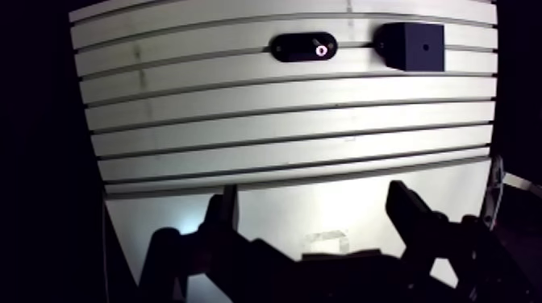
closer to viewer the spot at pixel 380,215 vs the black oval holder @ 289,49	black oval holder @ 289,49
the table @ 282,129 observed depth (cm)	50.9
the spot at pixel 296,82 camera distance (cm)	48.2
